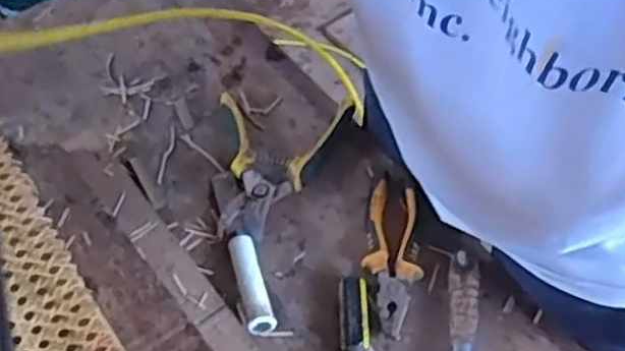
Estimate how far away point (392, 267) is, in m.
0.647
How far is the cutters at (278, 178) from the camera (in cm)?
72.4
